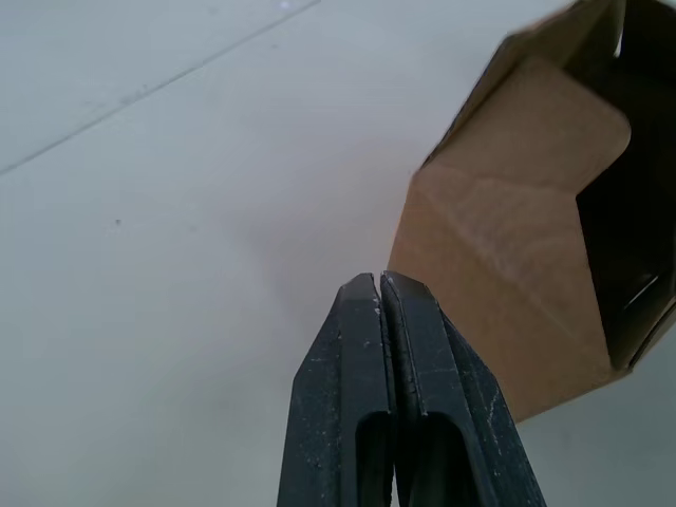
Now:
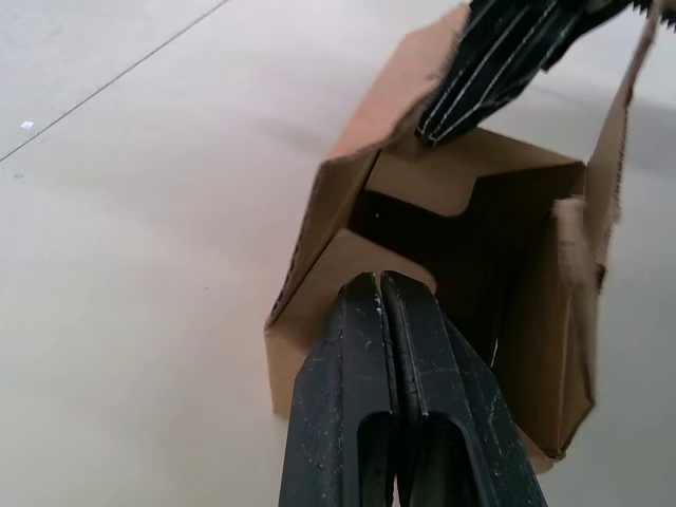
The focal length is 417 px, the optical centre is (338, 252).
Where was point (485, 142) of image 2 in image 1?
out of view
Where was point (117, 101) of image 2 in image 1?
out of view
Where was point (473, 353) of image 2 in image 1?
on the gripper
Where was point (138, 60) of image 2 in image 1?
out of view
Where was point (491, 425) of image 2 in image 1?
on the gripper
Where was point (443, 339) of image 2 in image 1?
on the gripper
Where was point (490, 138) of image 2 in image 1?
out of view
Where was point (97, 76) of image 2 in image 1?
out of view
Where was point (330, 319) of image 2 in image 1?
on the gripper
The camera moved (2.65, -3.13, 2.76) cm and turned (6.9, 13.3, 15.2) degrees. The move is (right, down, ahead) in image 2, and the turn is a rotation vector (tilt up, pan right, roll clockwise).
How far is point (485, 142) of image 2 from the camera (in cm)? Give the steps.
In image 1: out of view, so can't triangulate
Depth by eye ≈ 13.3 cm
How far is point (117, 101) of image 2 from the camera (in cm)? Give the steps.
In image 1: out of view, so can't triangulate
Depth by eye ≈ 24.1 cm
